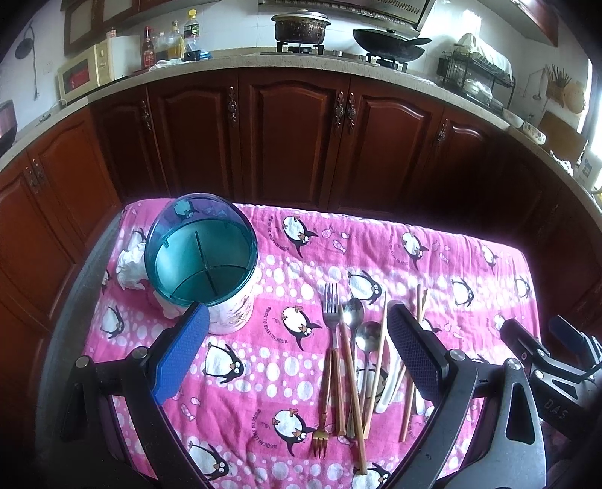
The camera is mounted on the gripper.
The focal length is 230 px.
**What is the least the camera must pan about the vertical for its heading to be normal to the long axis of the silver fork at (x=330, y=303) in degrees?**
90

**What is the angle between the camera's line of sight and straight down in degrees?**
43

